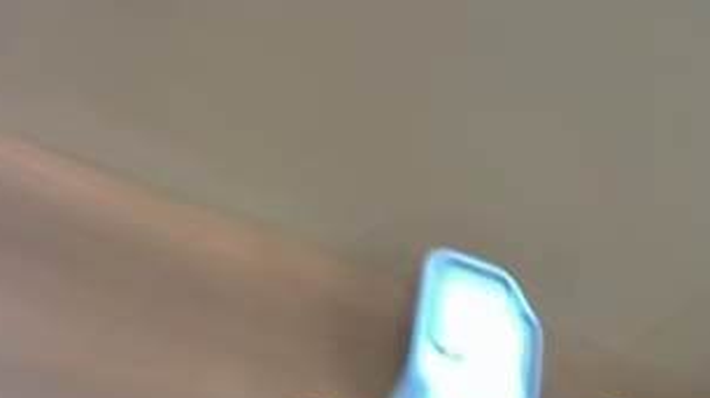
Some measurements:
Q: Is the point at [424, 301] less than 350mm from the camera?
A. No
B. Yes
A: A
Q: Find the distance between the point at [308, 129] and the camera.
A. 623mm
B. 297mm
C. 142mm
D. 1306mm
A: A
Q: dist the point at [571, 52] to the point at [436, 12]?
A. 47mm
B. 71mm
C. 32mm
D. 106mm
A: D
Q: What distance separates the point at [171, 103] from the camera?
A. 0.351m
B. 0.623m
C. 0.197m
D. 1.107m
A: B
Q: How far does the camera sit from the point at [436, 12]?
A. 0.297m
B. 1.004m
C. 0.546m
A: C
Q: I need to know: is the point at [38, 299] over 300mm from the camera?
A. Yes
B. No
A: A
